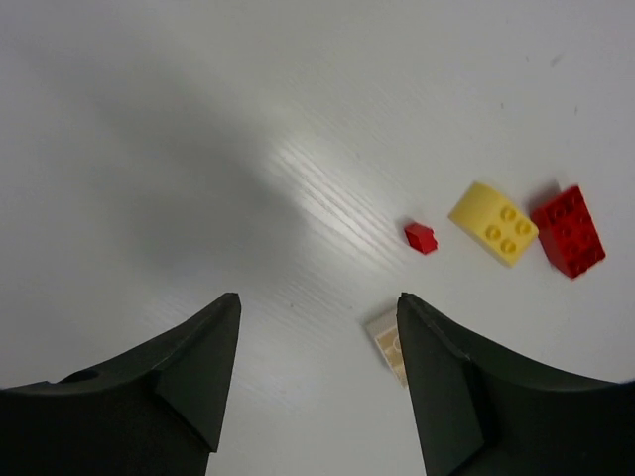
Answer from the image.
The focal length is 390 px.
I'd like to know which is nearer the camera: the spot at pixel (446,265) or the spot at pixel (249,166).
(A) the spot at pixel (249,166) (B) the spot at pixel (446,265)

A

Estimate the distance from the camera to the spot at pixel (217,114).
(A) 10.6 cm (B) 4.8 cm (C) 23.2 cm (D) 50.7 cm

C

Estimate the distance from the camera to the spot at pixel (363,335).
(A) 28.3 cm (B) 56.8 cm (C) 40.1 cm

A

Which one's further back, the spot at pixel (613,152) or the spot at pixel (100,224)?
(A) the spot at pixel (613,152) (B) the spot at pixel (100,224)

A

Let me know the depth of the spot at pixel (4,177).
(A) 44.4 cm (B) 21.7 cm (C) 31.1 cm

B

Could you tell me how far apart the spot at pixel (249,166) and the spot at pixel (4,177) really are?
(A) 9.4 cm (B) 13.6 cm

B

